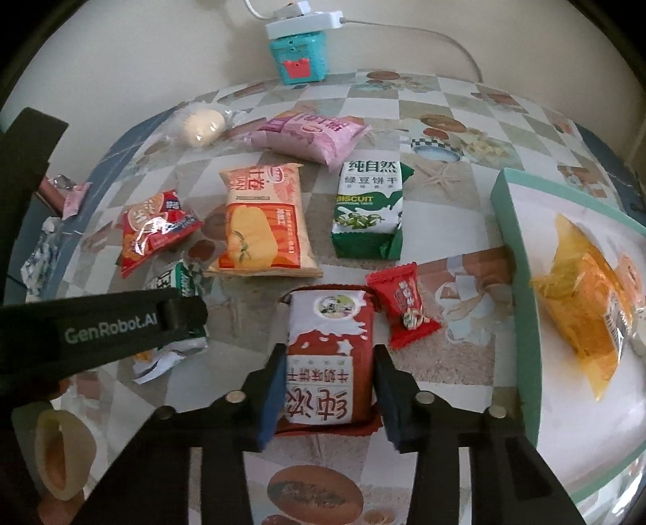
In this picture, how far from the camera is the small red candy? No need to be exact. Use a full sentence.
The estimated depth of the small red candy from the camera is 12 centimeters.
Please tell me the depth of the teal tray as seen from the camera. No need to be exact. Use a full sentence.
From where the picture was taken, the teal tray is about 12 centimeters away.
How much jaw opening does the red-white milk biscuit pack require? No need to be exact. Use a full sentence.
In reality, the red-white milk biscuit pack is 4 centimeters wide.
